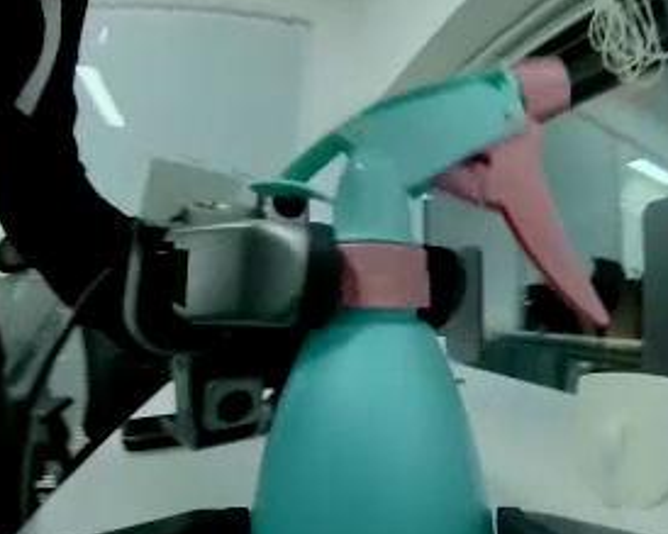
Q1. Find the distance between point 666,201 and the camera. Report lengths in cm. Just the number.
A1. 30.7

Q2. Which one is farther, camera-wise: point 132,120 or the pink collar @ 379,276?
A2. point 132,120

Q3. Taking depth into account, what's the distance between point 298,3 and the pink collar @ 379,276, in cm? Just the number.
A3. 221.8

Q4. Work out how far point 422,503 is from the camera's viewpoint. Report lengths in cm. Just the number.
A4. 5.9

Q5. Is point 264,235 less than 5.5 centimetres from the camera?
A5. No.

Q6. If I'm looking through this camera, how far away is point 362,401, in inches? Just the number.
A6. 2.7

